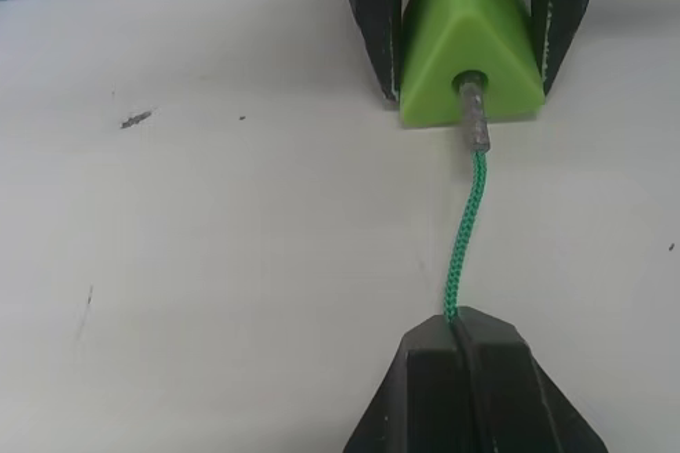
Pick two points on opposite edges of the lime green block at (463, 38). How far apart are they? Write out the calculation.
Actual size ≈ 2.6 cm
Edges: (404, 38), (528, 38)
Size in pixels = 528 - 404 = 124 px
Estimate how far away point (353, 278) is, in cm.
10.6
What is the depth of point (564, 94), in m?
0.124
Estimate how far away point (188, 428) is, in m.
0.096
